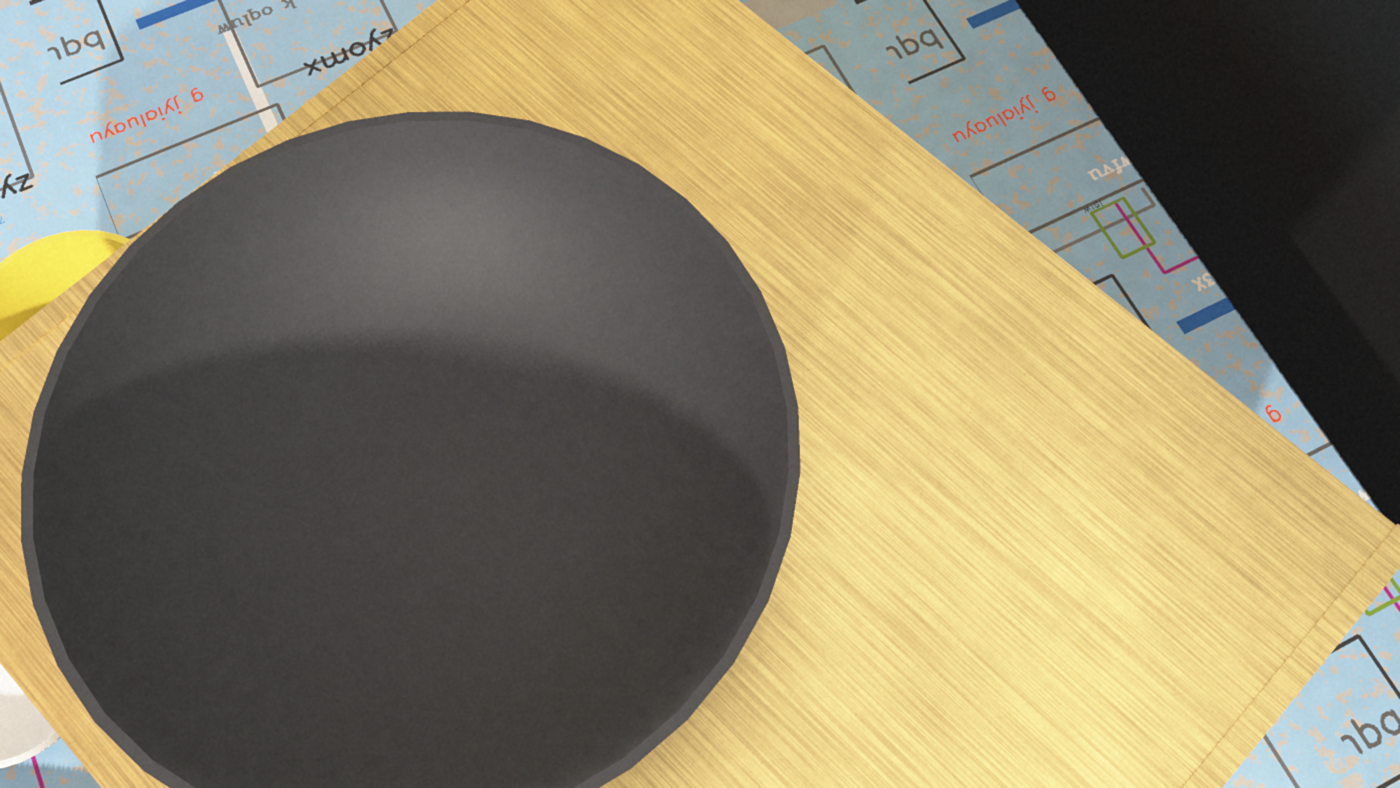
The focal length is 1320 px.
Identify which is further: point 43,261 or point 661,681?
point 43,261

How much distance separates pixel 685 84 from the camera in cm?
44.9

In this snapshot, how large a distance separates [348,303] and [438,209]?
4.0 centimetres

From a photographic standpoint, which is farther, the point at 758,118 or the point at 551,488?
the point at 758,118

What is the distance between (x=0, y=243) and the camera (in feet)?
2.269

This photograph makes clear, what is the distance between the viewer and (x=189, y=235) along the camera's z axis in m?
0.366

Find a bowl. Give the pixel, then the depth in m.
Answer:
(411, 466), 0.395 m

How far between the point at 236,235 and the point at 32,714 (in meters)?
0.340

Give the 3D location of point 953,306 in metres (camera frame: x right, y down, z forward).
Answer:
(0.081, -0.028, 0.419)

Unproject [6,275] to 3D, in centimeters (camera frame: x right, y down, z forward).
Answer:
(-30.4, -5.2, 57.7)

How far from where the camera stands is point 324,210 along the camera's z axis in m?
0.386

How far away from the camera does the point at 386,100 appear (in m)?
0.447

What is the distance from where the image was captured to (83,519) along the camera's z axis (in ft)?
1.135

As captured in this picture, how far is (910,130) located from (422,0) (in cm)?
28.6

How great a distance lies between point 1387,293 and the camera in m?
0.705

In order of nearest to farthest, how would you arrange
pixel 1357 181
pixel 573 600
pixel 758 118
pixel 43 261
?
pixel 573 600 < pixel 758 118 < pixel 43 261 < pixel 1357 181

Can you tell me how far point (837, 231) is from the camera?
42.8cm

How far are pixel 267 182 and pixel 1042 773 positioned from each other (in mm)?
273
